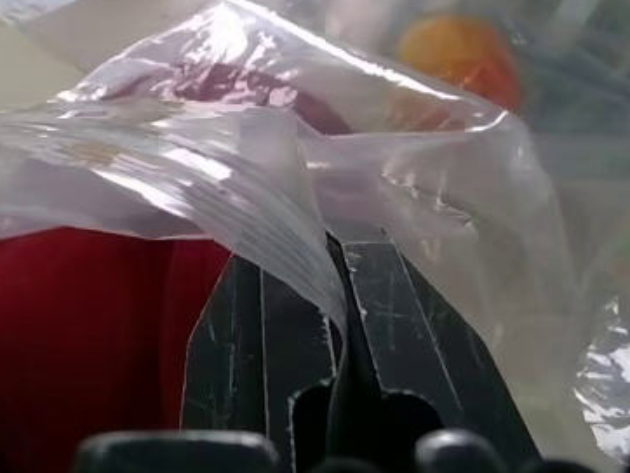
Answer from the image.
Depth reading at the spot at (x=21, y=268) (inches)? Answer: 5.5 inches
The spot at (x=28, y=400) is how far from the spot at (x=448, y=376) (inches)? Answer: 3.8 inches
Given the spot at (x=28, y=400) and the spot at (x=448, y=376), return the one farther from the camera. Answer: the spot at (x=28, y=400)
